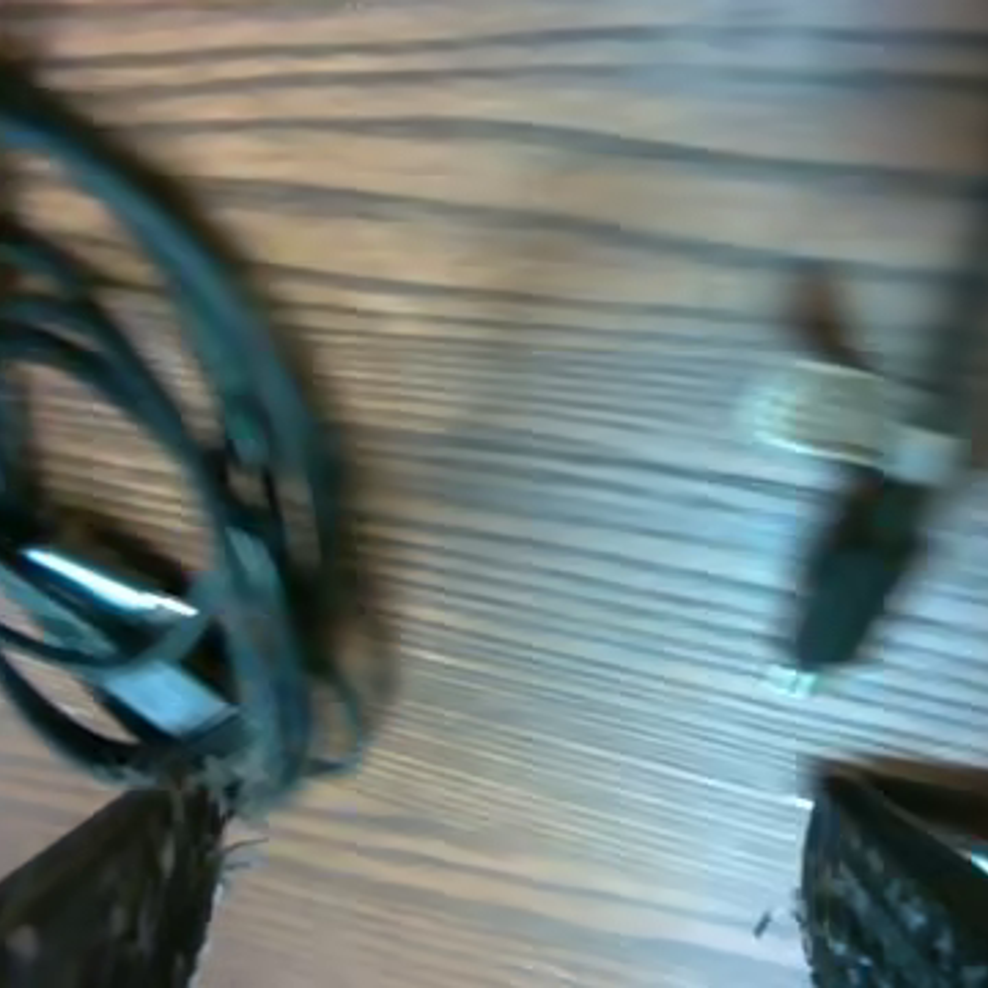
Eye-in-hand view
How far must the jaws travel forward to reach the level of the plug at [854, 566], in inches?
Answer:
1.0
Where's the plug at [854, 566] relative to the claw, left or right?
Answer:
right
